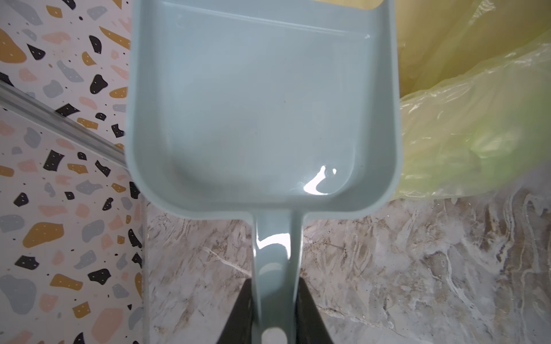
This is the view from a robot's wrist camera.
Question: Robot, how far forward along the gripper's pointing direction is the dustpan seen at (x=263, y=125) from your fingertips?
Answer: 4.1 cm

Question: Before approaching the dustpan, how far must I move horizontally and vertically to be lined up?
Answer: 0.3 cm left, 6.7 cm up

